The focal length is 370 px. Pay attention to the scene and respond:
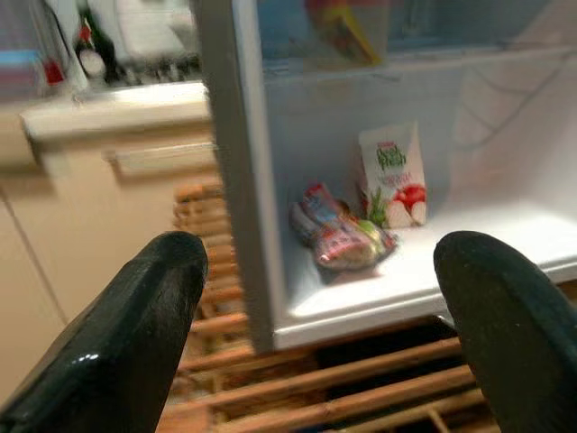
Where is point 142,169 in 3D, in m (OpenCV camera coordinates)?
(-0.260, -0.082, 0.646)

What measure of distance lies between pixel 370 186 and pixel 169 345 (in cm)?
36.0

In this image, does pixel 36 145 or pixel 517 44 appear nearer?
pixel 517 44

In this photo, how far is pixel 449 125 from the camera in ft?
1.613

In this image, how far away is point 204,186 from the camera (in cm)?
67.3

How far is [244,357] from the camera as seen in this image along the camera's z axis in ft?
1.102

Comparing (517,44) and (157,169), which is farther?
(157,169)

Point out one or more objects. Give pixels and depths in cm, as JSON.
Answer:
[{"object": "juice carton", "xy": [392, 176], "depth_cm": 41.6}, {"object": "snack bag", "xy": [338, 236], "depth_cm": 36.4}]

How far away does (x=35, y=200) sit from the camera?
628mm

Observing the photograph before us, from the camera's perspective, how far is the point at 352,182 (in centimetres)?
45.5

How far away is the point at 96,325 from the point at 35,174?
0.679m

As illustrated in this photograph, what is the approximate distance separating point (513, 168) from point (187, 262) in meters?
0.500

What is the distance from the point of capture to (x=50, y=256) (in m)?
0.681

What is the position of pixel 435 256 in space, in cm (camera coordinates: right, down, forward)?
(4.1, 1.2, 10.6)

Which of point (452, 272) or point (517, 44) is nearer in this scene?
point (452, 272)

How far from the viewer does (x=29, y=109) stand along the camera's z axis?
595 mm

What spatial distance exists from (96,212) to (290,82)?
1.632 feet

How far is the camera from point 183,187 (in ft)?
2.214
